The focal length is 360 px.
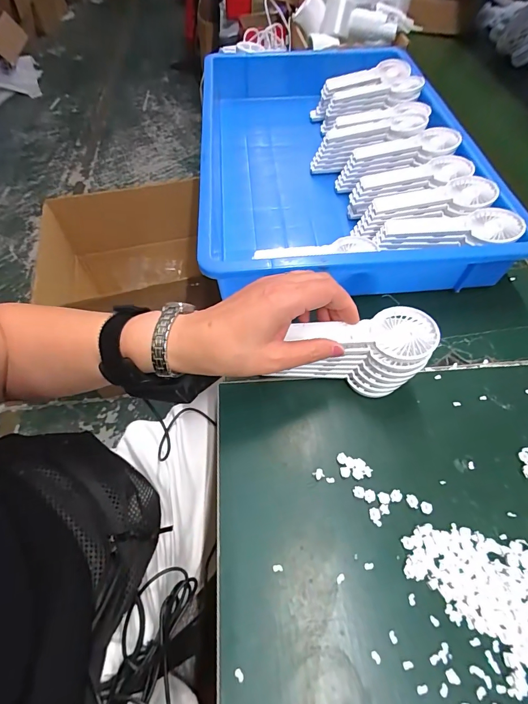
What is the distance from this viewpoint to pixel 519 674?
253 mm

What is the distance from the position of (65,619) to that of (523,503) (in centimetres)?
37.3

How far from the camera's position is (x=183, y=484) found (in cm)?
46.5

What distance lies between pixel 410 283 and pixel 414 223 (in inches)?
2.68

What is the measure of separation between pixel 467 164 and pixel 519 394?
303 millimetres

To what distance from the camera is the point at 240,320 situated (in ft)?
0.879

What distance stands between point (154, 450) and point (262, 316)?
284 mm

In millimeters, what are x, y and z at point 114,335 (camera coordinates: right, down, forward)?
(-121, -14, 295)

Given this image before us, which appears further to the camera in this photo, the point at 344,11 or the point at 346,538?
the point at 344,11

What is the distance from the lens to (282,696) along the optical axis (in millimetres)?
249

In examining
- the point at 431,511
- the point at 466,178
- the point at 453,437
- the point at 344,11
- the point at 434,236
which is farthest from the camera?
the point at 344,11

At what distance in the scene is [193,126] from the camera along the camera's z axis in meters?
2.238

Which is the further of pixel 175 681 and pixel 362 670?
pixel 175 681

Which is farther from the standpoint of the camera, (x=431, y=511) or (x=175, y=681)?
(x=175, y=681)

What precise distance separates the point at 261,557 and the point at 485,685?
0.563 ft

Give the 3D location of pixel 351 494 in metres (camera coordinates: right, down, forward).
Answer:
(0.076, 0.122, 0.315)

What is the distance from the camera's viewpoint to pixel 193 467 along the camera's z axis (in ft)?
1.541

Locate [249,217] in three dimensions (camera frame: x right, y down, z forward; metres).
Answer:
(-0.022, -0.203, 0.538)

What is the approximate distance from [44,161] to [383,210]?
7.469 ft

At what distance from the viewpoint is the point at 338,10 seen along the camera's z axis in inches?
27.22

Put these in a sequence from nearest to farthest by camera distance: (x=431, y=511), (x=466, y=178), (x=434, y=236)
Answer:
1. (x=431, y=511)
2. (x=434, y=236)
3. (x=466, y=178)

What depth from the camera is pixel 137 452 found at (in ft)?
1.512

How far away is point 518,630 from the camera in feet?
0.868
